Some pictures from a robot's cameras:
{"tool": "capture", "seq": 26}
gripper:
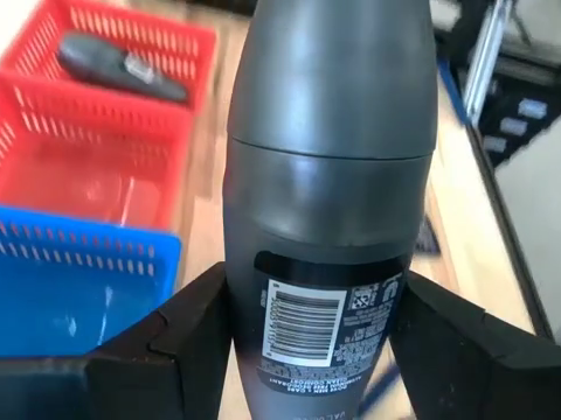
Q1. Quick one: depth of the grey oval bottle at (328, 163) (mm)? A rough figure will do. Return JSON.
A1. {"result_mm": 64}

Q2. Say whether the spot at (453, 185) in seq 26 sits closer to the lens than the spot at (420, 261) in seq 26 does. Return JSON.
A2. {"result": false}

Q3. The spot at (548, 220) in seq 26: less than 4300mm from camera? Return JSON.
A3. {"result": true}

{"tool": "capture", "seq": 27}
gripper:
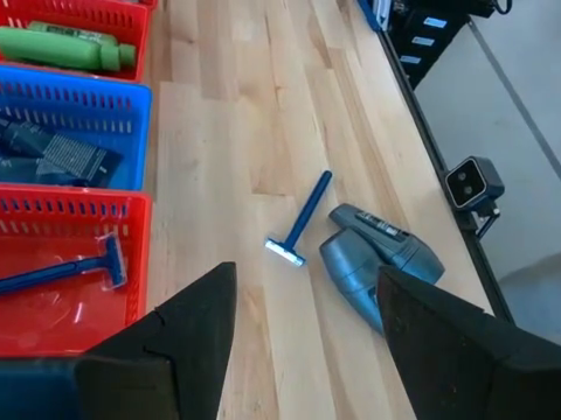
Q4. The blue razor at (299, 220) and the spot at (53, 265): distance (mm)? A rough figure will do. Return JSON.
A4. {"result_mm": 205}

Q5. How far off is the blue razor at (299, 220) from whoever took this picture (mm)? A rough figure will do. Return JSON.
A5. {"result_mm": 354}

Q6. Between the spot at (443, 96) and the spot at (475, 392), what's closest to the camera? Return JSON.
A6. {"result": "spot at (475, 392)"}

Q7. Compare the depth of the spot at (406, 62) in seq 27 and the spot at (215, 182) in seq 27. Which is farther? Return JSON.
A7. {"result": "spot at (406, 62) in seq 27"}

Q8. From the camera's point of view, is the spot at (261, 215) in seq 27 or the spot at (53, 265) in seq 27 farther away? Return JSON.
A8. {"result": "spot at (261, 215) in seq 27"}

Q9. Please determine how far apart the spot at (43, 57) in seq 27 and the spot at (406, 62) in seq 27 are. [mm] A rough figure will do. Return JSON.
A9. {"result_mm": 670}

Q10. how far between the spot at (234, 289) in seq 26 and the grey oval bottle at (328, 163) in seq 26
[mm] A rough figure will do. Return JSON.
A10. {"result_mm": 38}

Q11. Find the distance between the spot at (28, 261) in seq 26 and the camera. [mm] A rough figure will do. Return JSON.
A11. {"result_mm": 261}

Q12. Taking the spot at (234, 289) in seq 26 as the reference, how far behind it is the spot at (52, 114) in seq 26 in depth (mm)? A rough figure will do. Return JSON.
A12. {"result_mm": 214}

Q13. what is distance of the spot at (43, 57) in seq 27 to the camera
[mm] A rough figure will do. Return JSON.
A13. {"result_mm": 329}

